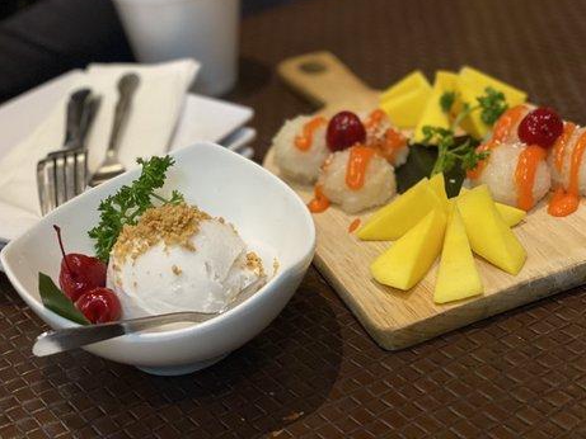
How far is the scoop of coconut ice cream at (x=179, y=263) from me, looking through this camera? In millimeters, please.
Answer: 611 millimeters.
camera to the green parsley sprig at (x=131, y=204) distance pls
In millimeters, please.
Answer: 641 millimeters.
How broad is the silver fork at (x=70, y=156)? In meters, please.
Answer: 0.022 meters.
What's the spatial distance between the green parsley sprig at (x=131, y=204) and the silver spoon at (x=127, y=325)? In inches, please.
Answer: 3.1 inches.
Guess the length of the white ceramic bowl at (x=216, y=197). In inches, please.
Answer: 5.9 inches.
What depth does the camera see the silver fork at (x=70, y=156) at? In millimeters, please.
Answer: 769 millimeters.
